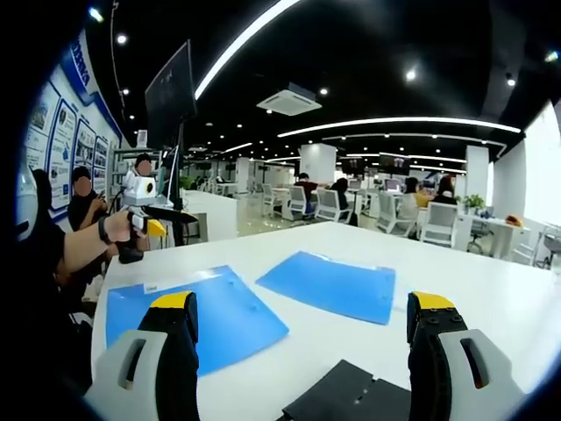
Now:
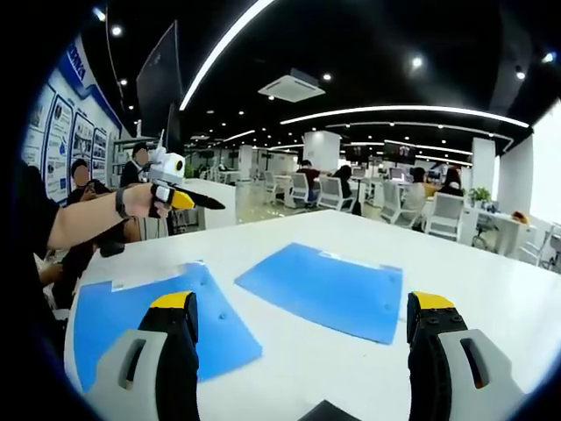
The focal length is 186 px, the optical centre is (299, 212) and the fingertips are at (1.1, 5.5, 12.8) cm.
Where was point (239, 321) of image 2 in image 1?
[268, 310]
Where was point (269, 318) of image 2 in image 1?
[290, 309]
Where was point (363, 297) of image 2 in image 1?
[363, 291]
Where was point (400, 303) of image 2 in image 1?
[393, 294]
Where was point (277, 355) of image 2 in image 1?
[300, 334]
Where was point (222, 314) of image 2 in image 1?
[252, 306]
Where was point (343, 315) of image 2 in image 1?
[348, 305]
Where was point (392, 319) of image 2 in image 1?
[387, 307]
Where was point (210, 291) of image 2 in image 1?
[240, 289]
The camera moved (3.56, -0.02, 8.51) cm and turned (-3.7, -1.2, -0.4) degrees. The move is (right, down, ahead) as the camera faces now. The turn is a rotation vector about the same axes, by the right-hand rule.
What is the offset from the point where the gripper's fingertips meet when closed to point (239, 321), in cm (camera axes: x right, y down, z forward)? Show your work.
Match in image 1: (268, 310)
Lens distortion: too large to triangulate
Depth by eye ≈ 22.1 cm
Right of the camera ≈ -8.5 cm
Down from the camera ≈ 15.4 cm
Offset = (right, down, depth) - fingertips = (-8.5, 15.4, 22.1) - (1.1, 5.5, 12.8) = (-9.6, 9.9, 9.3) cm
If I closed now, would that point be between the fingertips? no
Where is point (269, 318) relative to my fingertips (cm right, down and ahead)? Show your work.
Match in image 1: (290, 309)
Lens distortion: too large to triangulate
Depth by eye ≈ 26.4 cm
Right of the camera ≈ -4.9 cm
Down from the camera ≈ 17.3 cm
Offset = (right, down, depth) - fingertips = (-4.9, 17.3, 26.4) - (1.1, 5.5, 12.8) = (-6.0, 11.8, 13.6) cm
If I closed now, would that point be between the fingertips? no
